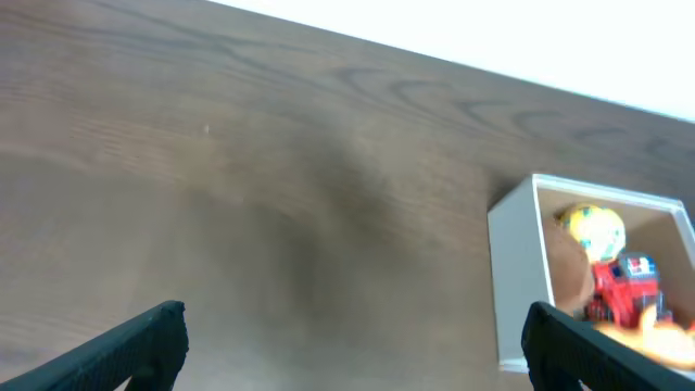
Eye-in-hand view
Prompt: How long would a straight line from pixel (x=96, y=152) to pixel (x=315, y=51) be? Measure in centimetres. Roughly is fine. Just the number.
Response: 34

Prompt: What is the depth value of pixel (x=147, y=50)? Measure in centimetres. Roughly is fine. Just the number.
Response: 51

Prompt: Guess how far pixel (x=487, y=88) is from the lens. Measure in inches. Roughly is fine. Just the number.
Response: 23

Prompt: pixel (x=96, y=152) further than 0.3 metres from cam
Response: yes

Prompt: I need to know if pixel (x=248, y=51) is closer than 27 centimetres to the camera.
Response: no

